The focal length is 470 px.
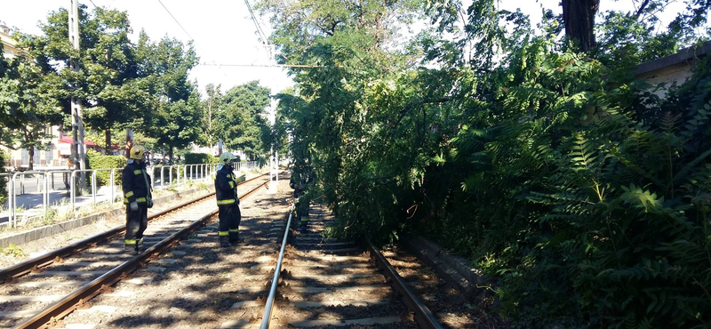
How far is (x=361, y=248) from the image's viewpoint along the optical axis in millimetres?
9164

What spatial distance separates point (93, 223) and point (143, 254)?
565cm

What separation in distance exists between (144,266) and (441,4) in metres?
6.47

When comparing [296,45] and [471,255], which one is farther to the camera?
[296,45]

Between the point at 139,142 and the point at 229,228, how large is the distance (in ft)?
104

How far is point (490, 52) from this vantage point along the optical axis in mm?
7277

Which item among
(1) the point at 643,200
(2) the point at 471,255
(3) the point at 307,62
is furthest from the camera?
(3) the point at 307,62

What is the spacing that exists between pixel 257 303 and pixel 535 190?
353 centimetres

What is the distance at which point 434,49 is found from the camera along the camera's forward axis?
7.75 metres

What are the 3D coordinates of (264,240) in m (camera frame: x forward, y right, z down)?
(10.08, -1.95, 1.63)

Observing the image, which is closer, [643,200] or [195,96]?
[643,200]

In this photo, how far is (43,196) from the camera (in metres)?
11.6

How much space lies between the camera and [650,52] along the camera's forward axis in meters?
7.80

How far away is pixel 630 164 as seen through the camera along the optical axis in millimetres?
3502

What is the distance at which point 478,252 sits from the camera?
20.7 feet

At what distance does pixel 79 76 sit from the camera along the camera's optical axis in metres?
19.0

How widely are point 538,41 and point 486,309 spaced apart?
3.29 meters

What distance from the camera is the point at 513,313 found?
4.70 metres

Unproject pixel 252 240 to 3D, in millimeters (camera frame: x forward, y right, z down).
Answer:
(10078, -2198, 1627)

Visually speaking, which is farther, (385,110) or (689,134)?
(385,110)

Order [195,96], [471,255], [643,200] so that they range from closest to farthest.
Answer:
1. [643,200]
2. [471,255]
3. [195,96]

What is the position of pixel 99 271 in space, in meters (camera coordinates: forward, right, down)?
(7.29, -3.97, 1.66)

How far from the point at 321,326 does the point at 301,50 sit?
59.0 ft
